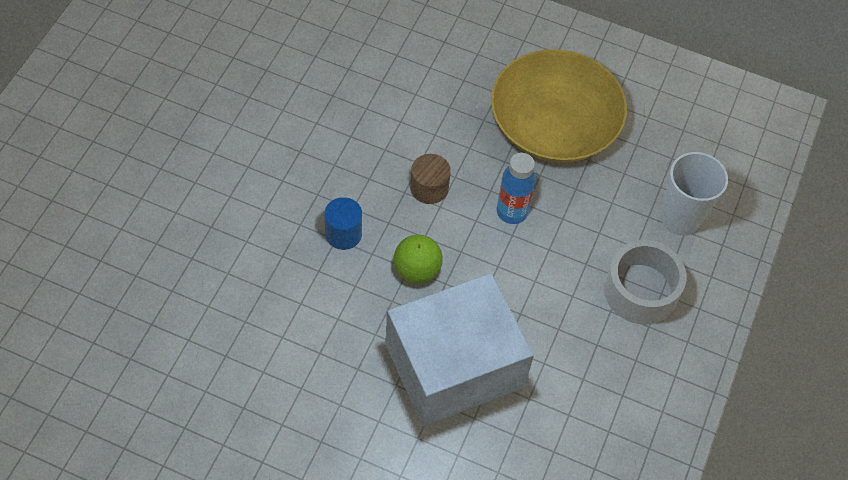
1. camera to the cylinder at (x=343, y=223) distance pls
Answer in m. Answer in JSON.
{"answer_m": 1.55}
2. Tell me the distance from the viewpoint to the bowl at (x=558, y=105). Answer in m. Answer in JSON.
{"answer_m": 1.71}
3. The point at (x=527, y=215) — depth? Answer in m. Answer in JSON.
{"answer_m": 1.62}
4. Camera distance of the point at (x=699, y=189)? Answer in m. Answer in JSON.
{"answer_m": 1.61}
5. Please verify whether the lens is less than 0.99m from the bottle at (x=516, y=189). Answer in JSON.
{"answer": false}
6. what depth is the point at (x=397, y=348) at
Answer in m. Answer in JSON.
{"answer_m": 1.46}
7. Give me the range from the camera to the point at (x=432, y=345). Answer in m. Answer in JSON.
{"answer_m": 1.43}
